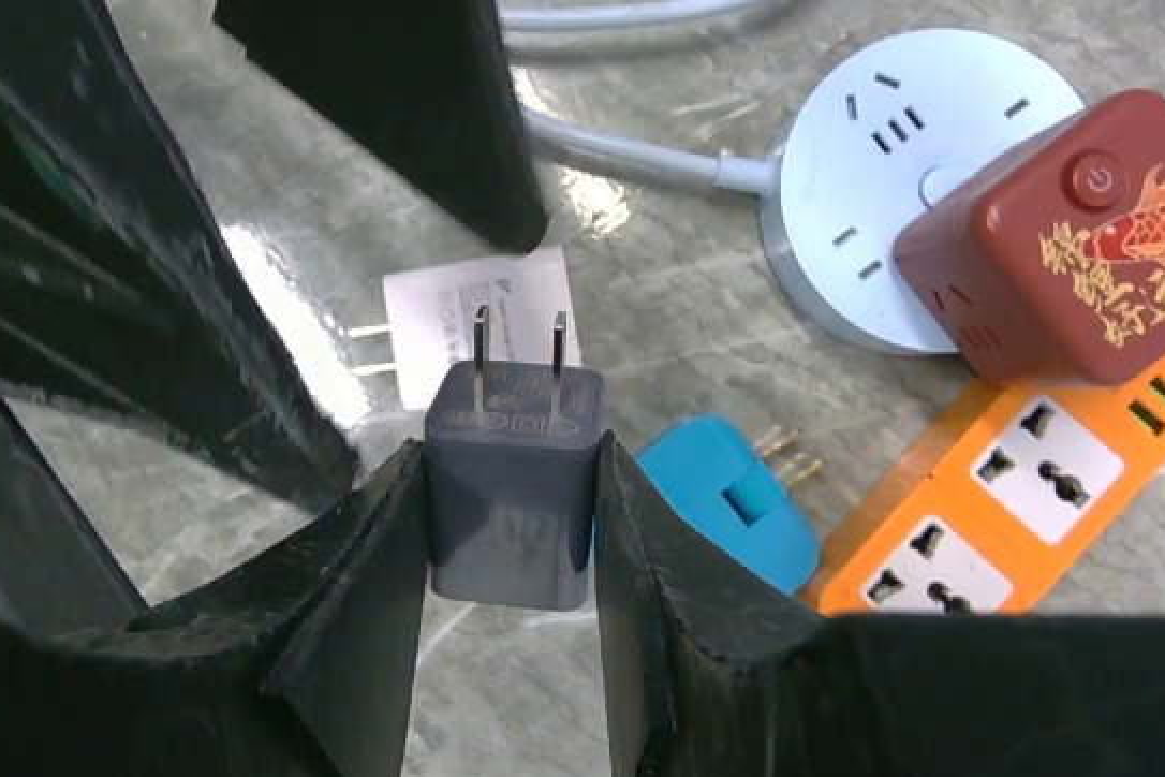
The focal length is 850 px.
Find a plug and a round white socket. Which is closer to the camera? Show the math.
Plug: at (511, 430), depth ≈ 13.2 cm
Round white socket: at (921, 108), depth ≈ 25.8 cm
Compare the depths: 13.2 < 25.8
Closer to the camera: plug
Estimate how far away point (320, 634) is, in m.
0.069
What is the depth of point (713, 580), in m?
0.086
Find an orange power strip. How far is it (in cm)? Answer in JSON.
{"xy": [1011, 484], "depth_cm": 25.2}
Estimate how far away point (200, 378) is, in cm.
10.4
